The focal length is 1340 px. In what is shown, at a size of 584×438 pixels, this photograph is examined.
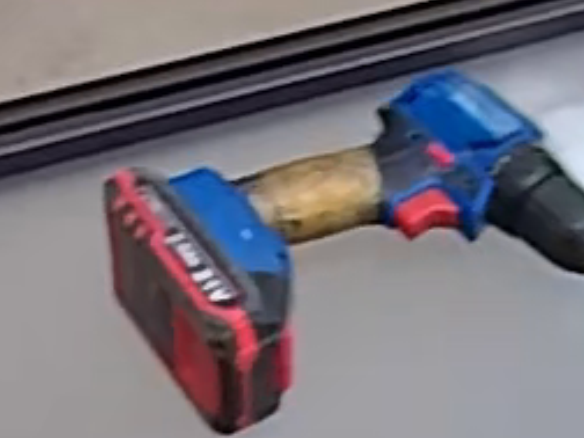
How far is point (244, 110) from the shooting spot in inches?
30.57

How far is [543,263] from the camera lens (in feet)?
2.248

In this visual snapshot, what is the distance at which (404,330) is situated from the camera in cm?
71.3

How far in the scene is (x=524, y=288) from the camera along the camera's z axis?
0.688 metres

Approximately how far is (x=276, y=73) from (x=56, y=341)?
0.197 meters

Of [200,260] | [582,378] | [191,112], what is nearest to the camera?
[200,260]

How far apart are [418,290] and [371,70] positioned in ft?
0.490

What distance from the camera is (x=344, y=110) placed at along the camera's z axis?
2.593ft

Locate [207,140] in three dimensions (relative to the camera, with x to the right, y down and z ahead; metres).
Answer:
(-0.049, -0.046, 0.775)

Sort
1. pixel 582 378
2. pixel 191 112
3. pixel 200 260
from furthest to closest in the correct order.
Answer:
pixel 191 112 > pixel 582 378 > pixel 200 260

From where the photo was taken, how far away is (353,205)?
0.667 meters

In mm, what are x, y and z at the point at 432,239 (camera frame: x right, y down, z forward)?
(73, 11, 700)

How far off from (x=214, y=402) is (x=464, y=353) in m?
0.148

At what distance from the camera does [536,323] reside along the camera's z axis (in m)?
0.686

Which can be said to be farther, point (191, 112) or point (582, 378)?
point (191, 112)

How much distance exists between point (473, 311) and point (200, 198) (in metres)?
0.161

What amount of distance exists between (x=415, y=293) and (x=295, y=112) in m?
0.140

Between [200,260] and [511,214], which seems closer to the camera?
[200,260]

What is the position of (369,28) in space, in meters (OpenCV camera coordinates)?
(0.046, -0.113, 0.790)

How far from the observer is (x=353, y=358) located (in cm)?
72.1

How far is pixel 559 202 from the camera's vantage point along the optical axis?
666 millimetres

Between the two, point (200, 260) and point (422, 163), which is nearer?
point (200, 260)

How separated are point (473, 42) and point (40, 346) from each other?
1.011ft
